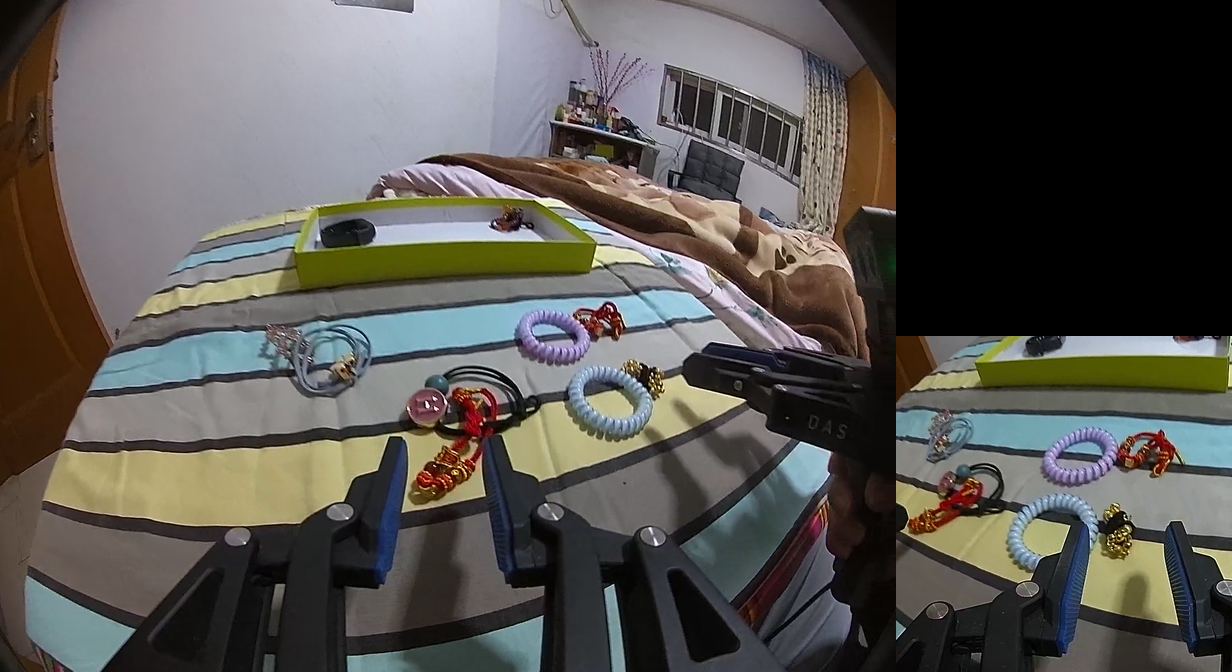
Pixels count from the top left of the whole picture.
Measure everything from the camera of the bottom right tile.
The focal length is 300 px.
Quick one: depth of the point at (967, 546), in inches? 7.6 in
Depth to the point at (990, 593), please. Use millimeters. 166 mm
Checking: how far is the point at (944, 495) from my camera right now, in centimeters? 23.5 cm
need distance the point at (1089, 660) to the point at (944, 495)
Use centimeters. 16.9 cm
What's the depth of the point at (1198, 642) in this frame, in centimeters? 6.7 cm
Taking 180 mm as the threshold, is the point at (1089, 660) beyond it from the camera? nope
